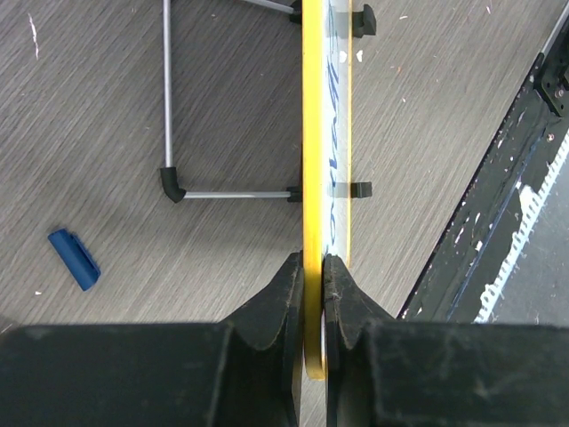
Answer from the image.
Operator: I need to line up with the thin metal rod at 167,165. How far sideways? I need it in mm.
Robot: 104 millimeters left
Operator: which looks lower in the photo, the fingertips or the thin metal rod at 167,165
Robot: the fingertips
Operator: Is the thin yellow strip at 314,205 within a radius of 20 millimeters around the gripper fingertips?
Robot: no
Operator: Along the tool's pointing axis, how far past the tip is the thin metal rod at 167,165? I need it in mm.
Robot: about 120 millimeters
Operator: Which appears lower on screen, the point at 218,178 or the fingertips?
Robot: the fingertips
